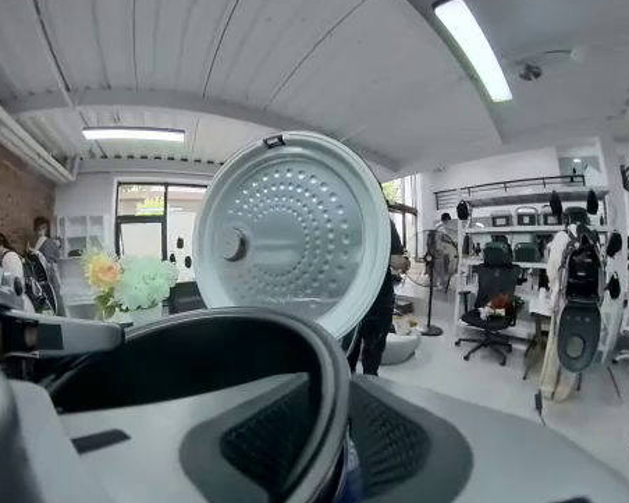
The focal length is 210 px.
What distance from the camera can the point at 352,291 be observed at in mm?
214

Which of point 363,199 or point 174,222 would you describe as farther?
point 174,222

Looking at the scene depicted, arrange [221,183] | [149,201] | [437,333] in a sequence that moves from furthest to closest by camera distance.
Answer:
[149,201]
[437,333]
[221,183]

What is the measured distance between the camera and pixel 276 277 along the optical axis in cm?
25.3

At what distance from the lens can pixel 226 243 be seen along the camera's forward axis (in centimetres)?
27.1

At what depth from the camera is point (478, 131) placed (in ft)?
7.379

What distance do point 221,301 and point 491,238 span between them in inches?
127.90

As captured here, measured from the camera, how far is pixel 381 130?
2681mm

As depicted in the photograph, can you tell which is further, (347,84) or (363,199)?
(347,84)

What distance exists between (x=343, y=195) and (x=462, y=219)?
2851mm

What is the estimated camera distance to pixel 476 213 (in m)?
2.454

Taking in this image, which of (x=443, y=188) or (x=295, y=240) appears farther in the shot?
(x=443, y=188)

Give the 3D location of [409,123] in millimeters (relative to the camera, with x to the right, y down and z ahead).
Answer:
(1227, -1729, 2428)

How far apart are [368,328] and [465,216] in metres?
2.108

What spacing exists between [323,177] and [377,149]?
11.770 feet

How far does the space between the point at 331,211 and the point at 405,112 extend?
2809mm

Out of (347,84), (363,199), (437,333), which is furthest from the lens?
(437,333)

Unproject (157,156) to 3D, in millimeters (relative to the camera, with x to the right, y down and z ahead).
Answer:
(-2690, -1665, 3069)

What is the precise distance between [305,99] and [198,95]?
3.857 ft

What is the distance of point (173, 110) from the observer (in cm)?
181.2

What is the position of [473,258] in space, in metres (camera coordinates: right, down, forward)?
(2.065, 0.053, 2.303)

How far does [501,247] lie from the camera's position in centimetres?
195.7

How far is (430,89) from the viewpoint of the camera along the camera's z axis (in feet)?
5.749
